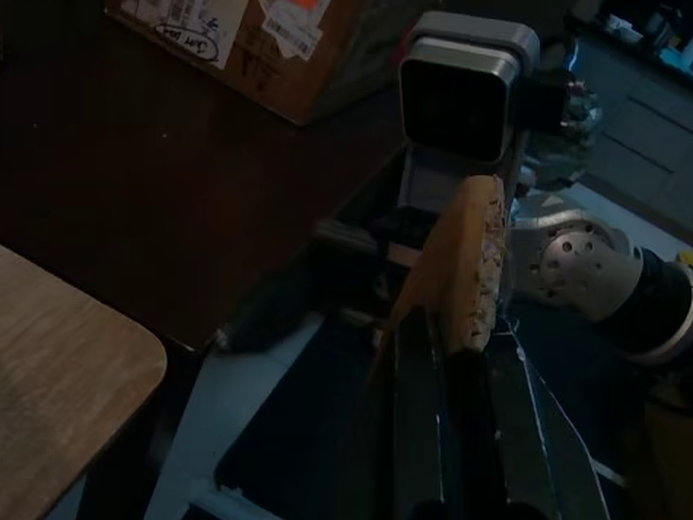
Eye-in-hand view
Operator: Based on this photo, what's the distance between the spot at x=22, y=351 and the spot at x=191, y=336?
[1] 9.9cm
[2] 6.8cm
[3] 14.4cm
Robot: [1] 9.9cm
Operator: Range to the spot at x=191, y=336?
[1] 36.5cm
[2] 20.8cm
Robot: [1] 36.5cm
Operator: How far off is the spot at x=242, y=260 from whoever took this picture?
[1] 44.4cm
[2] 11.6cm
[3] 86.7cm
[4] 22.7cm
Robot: [1] 44.4cm
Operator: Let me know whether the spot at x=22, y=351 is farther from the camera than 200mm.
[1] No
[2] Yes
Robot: [2] Yes
